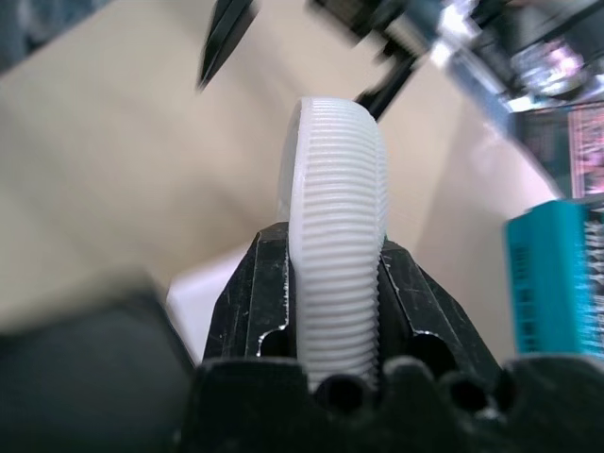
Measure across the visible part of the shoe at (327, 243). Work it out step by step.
Physical span ≈ 1.8 cm
Endpoints: (288, 242), (381, 246)
Span in pixels = sqrt((381 - 288)^2 + (246 - 242)^2) = 93 px
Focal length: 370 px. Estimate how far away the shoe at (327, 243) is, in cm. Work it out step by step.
Distance = focal length * physical span / span in pixels = 370 * 1.8 / 93 = 7.2 cm
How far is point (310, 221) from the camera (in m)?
0.071
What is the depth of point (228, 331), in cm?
6.0
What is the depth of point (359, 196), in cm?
7.4
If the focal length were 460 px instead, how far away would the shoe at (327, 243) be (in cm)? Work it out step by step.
Distance = focal length * physical span / span in pixels = 460 * 1.8 / 93 = 8.9 cm
